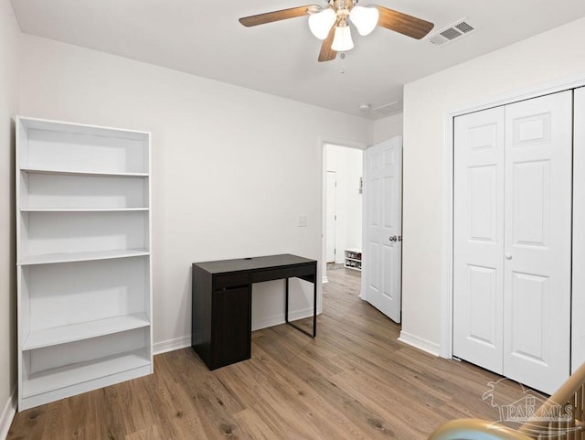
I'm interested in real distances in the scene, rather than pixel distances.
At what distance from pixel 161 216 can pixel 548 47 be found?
126 inches

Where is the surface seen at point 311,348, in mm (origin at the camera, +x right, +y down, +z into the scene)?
(172, 1184, 2957)

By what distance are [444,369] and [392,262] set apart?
126 centimetres

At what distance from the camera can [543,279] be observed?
2.25 m

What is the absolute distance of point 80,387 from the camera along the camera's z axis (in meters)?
2.23

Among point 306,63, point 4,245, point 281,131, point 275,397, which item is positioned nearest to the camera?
point 4,245

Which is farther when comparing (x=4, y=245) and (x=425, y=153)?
(x=425, y=153)

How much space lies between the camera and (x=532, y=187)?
229 cm

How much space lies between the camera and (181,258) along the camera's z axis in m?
2.94

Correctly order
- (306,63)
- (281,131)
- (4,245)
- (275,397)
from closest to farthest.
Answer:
(4,245) < (275,397) < (306,63) < (281,131)

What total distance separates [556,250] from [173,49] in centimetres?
313

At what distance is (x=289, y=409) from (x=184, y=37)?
2.65 metres

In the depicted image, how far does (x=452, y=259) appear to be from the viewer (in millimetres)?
2801

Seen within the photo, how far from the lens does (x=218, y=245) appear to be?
3156mm

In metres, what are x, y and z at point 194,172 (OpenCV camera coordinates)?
(-0.92, -0.44, 3.01)

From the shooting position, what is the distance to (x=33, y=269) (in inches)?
91.1

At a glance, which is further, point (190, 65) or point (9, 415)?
point (190, 65)

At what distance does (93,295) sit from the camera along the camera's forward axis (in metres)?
2.54

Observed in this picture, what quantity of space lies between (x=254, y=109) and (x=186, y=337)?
2349 millimetres

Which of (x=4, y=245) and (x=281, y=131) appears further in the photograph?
(x=281, y=131)

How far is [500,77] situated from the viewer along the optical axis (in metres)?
2.44

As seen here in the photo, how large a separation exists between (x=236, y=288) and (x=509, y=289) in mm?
2123

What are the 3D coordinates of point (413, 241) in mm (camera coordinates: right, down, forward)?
(1164, 211, 3092)
